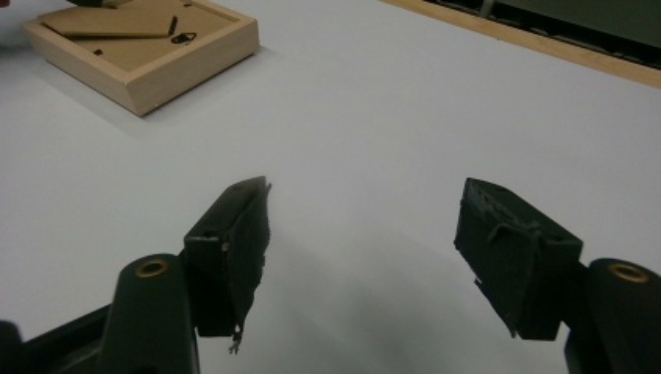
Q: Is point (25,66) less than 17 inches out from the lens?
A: Yes.
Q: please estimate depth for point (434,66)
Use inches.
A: About 12 inches.
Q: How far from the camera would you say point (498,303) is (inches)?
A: About 3 inches.
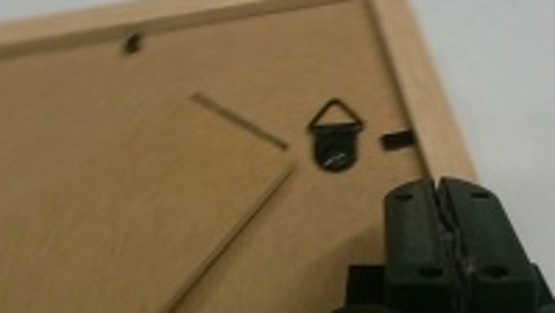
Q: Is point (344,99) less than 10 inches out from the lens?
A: Yes.
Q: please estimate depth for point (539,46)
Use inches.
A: About 7 inches.
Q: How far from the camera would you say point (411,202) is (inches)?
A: About 4 inches.
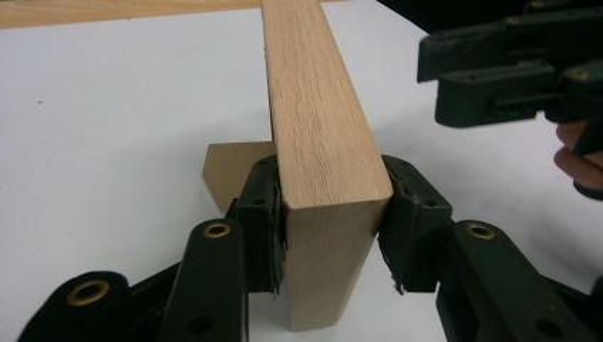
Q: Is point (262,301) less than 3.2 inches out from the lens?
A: No.
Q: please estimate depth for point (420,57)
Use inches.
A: About 6 inches.
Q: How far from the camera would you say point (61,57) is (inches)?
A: About 10 inches.
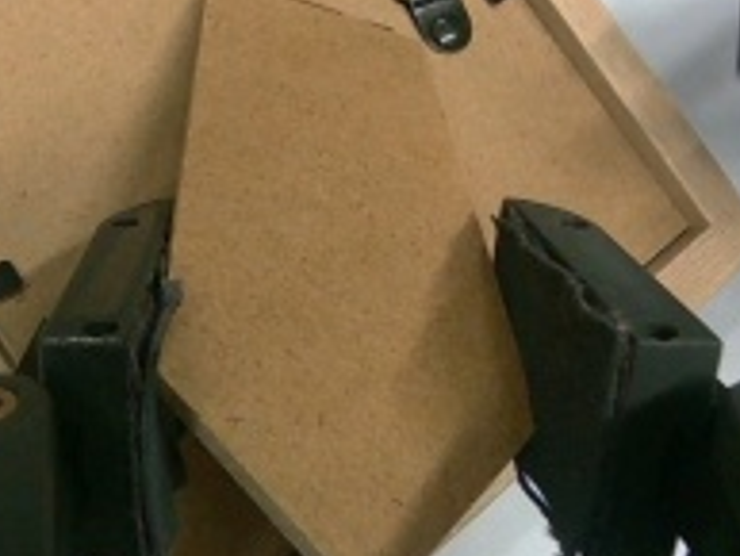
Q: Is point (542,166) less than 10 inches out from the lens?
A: Yes.
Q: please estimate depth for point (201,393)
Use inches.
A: About 3 inches.
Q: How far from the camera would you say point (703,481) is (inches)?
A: About 3 inches.
